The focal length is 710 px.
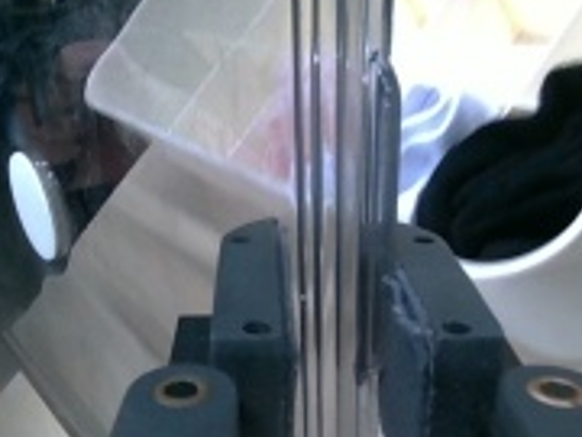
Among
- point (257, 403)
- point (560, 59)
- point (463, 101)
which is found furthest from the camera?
point (560, 59)

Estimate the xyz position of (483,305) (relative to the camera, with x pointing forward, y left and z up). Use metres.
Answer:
(0.082, -0.022, -0.010)

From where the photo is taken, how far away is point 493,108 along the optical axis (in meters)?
0.219

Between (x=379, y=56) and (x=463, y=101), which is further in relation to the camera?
(x=463, y=101)

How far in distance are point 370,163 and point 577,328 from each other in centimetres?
13.7

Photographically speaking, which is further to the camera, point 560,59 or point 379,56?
point 560,59

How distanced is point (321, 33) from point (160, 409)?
0.147 ft

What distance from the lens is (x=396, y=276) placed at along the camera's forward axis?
9.3 centimetres

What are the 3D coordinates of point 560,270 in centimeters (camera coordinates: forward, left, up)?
(17.0, -6.5, -1.2)

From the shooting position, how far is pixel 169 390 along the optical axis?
7.1 centimetres

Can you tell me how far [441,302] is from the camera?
83mm

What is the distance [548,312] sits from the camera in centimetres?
18.9

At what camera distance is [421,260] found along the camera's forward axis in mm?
94

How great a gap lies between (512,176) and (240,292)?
0.124 metres

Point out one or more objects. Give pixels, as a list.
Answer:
- lid (114,56)

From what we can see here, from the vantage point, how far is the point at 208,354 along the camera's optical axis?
84mm

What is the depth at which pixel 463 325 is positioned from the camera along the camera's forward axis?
3.05 inches

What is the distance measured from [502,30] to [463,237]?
0.144m
